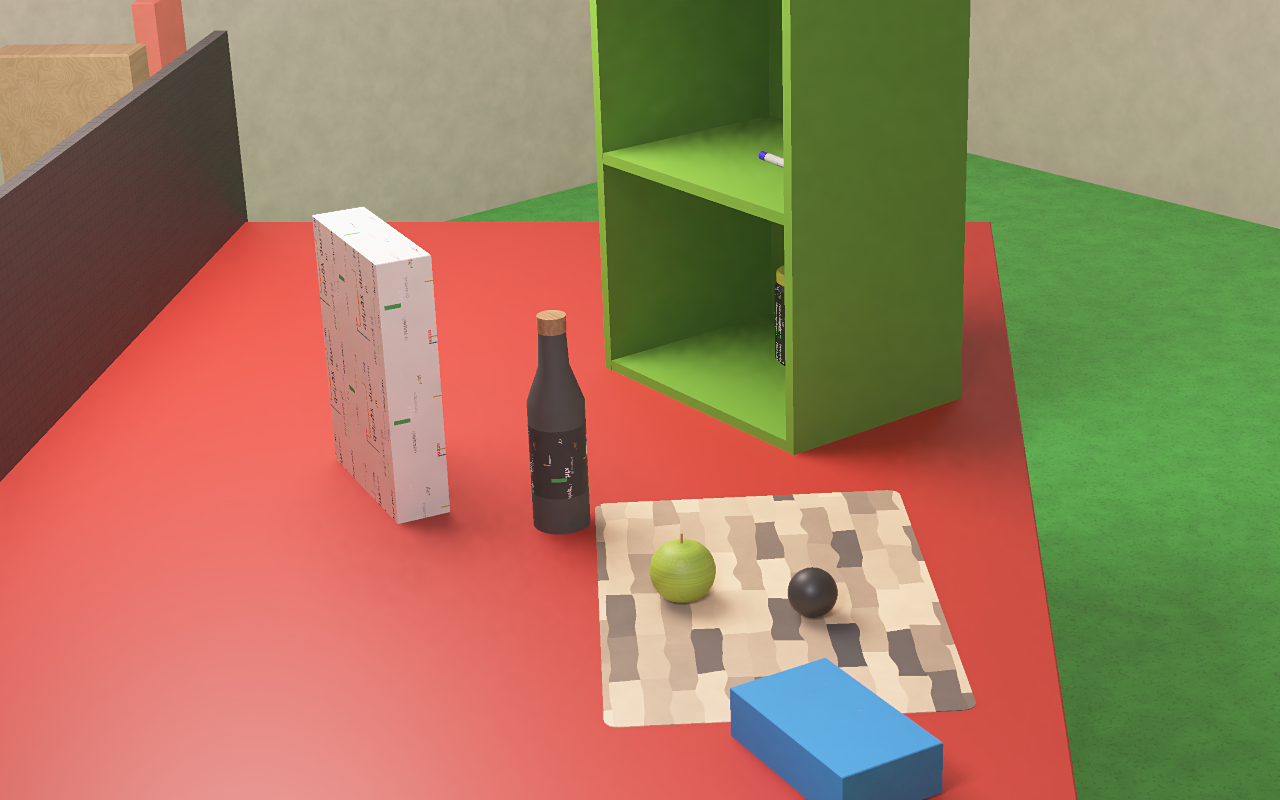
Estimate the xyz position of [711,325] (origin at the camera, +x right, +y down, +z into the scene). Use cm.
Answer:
(9.1, -9.5, 270.0)

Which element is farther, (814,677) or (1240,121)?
(1240,121)

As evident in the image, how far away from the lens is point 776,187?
235.9 centimetres

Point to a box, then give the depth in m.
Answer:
(382, 362), 2.161 m

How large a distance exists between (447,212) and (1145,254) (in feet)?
6.05

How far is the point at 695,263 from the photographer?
265.4 cm

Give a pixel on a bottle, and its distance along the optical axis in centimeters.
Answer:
(557, 434), 214.6 centimeters

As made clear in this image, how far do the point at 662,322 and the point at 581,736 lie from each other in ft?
3.03

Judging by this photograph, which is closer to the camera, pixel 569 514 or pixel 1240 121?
pixel 569 514

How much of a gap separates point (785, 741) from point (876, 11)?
2.879ft

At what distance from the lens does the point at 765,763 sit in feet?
5.77

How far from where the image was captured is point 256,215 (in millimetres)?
5338

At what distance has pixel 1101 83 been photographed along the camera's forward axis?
5.73 m

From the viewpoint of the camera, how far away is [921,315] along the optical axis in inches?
95.17

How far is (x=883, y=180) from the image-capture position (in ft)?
7.61

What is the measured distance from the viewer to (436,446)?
7.266ft

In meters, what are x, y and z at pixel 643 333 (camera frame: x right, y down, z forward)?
(0.004, -0.083, 2.636)

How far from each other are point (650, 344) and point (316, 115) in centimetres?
292.4

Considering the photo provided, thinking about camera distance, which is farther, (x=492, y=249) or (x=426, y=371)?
(x=492, y=249)
